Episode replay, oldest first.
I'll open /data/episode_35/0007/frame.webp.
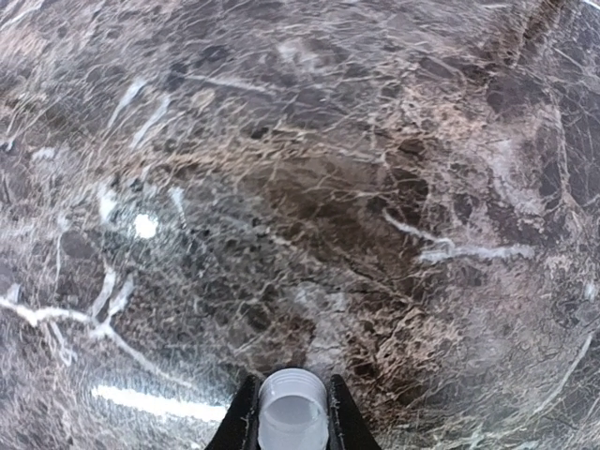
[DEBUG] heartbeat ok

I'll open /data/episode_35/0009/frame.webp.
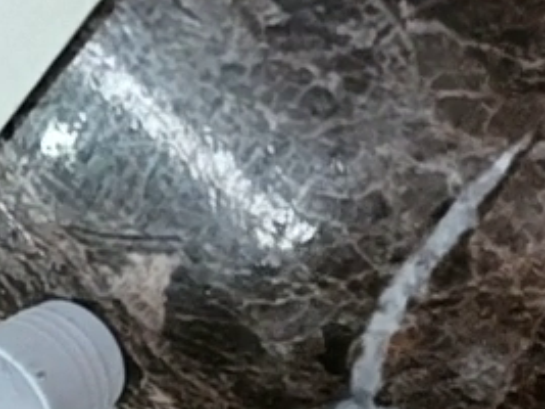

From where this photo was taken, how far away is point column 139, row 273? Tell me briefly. It's about 0.11 metres away.
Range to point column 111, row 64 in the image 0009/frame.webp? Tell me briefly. Close to 0.11 metres.
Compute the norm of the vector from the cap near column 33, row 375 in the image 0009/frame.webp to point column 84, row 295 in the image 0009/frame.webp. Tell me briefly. Best guess: 0.02 metres.
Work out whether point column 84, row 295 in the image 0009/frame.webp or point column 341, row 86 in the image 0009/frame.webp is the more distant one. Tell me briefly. Point column 84, row 295 in the image 0009/frame.webp is deeper.
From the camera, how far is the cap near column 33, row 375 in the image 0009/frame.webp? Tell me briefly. It's roughly 0.10 metres from the lens.
